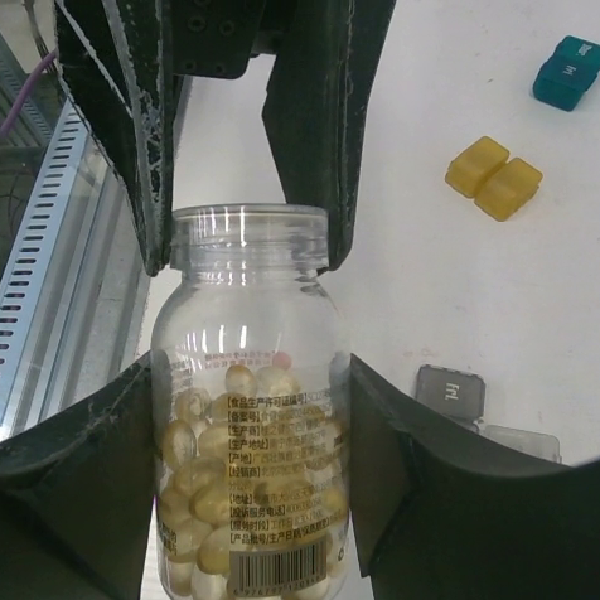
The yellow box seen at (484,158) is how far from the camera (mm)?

It's roughly 364mm from the lens.

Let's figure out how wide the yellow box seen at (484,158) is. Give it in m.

The yellow box seen at (484,158): about 0.028m.

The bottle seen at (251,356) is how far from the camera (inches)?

Close to 4.2in.

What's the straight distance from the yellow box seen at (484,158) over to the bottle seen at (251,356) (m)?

Best guess: 0.332m.

